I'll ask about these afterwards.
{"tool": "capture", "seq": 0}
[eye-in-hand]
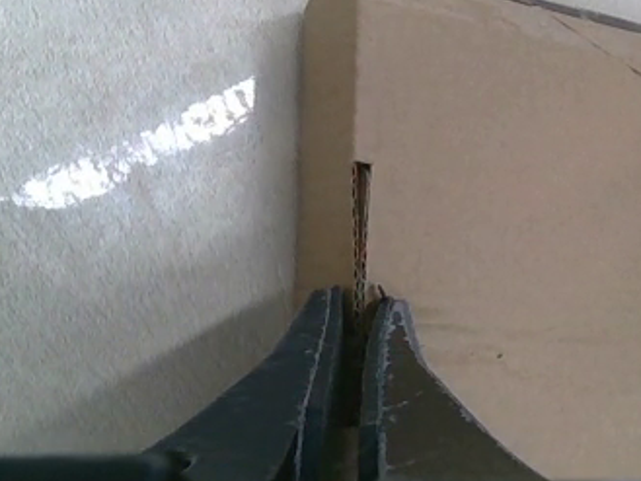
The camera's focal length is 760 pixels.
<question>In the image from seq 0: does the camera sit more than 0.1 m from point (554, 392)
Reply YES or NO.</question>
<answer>YES</answer>
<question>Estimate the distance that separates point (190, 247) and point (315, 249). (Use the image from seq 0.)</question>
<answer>Approx. 0.027 m</answer>
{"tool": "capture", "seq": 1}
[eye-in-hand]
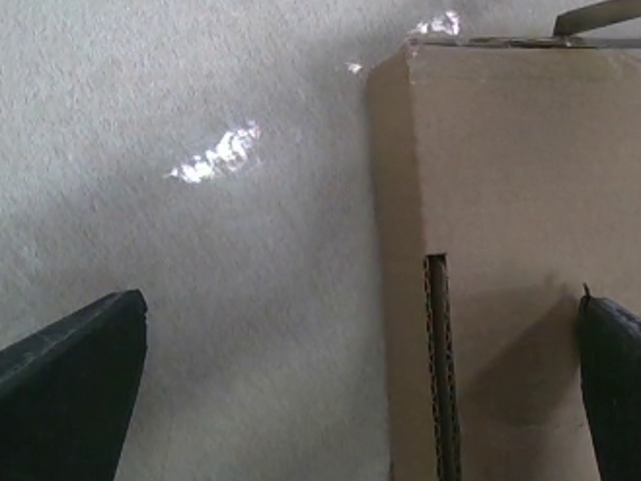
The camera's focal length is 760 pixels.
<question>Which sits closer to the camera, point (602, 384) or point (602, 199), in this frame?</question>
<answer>Point (602, 384)</answer>
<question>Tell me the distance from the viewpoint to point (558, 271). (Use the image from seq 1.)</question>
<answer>Approx. 0.148 m</answer>
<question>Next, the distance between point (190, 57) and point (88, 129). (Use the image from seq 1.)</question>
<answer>Approx. 0.026 m</answer>
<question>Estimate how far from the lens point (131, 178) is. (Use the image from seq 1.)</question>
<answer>Approx. 0.165 m</answer>
